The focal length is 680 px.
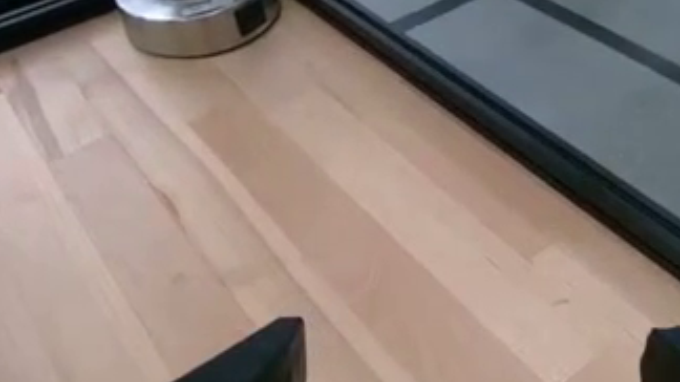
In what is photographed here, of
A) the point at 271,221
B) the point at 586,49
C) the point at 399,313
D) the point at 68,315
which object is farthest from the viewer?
the point at 586,49

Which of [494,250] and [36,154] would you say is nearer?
[494,250]

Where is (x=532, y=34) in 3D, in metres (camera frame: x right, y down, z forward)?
(0.582, -0.470, 2.033)

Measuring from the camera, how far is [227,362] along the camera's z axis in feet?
0.289

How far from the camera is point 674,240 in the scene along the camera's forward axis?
34.9 centimetres

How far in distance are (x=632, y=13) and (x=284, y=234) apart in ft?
6.497

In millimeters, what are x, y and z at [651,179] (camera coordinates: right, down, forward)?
(740, -28, 1553)

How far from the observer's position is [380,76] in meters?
0.515

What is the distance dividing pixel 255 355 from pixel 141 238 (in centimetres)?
35.1

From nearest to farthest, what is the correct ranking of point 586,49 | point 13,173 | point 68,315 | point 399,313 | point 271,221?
1. point 399,313
2. point 68,315
3. point 271,221
4. point 13,173
5. point 586,49

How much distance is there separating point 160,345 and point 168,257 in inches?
2.42

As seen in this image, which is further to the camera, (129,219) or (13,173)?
(13,173)

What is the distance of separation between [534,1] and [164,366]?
6.784 ft

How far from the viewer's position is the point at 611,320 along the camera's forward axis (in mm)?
337

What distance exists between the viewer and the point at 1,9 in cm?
62.8

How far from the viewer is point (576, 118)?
5.699 feet

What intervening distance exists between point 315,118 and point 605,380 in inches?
10.48

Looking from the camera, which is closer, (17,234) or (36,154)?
(17,234)

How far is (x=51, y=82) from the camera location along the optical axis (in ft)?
1.827

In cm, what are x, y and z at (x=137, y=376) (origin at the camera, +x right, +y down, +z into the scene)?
(-10.2, 9.5, 35.4)

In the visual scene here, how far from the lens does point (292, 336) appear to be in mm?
99

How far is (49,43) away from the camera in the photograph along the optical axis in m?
0.601
